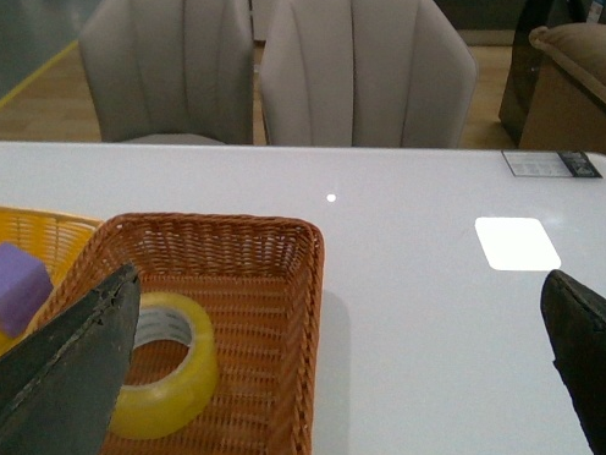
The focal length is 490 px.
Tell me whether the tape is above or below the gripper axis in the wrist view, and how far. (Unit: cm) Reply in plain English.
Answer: Around 26.5 centimetres down, I think.
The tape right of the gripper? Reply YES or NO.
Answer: NO.
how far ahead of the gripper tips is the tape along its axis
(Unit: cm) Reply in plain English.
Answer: It's 14.7 centimetres.
